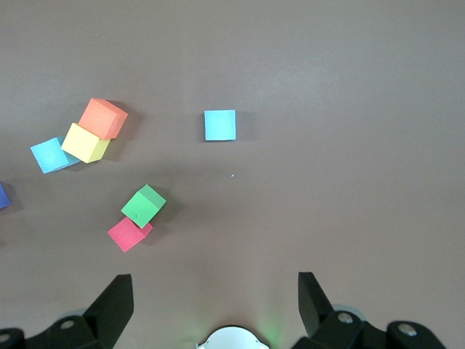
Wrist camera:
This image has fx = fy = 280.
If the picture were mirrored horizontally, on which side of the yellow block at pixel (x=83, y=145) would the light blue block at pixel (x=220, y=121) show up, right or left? left
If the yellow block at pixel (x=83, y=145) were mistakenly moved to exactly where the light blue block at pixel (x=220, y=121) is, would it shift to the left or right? right
